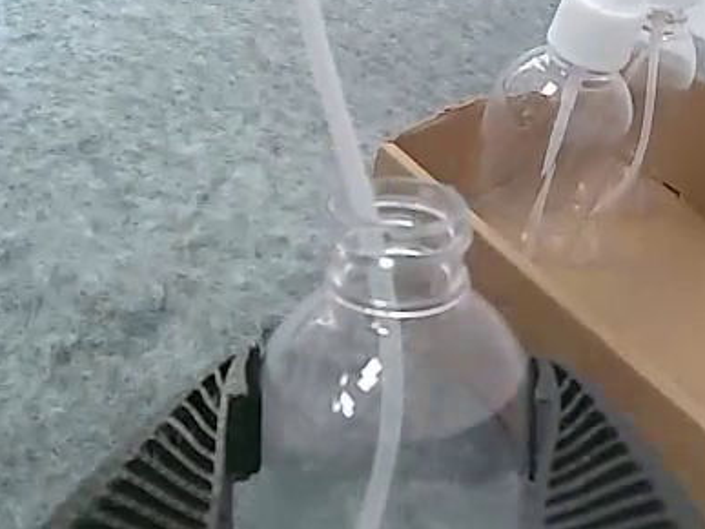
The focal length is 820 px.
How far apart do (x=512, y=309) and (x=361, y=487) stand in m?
0.130

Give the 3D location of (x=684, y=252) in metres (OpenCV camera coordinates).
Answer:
(0.136, -0.005, 0.329)

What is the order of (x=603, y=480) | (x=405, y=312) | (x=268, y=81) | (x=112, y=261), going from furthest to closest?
(x=268, y=81) > (x=112, y=261) > (x=405, y=312) > (x=603, y=480)

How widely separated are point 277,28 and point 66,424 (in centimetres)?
22.4

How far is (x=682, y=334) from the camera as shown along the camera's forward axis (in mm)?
299

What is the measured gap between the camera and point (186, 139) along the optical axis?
327mm

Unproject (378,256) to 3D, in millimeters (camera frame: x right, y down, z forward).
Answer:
(4, -1, 117)

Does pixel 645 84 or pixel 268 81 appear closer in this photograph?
pixel 645 84

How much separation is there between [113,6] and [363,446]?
1.042 feet

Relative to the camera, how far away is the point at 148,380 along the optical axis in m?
0.252

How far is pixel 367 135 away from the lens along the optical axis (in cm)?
34.8

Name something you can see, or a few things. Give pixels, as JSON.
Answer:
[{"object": "cardboard box", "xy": [622, 411]}, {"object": "clear open bottle", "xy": [381, 482]}]

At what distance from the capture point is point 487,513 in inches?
5.06

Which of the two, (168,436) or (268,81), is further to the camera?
(268,81)

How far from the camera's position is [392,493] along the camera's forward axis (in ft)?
0.403

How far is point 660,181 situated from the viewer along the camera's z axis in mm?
353

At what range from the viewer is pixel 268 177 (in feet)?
1.048

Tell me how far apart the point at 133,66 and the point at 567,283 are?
0.202 m
